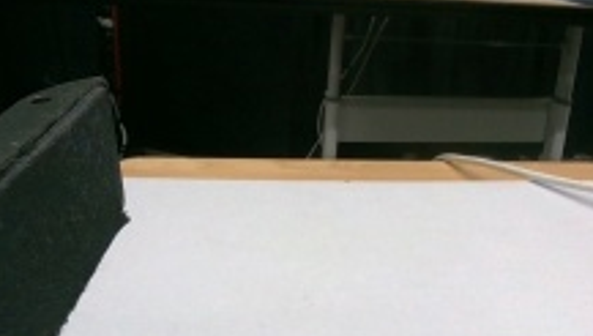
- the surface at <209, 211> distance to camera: 16 in
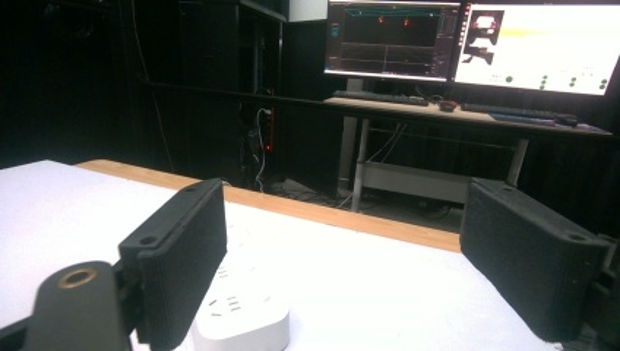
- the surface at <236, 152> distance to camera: 68 in
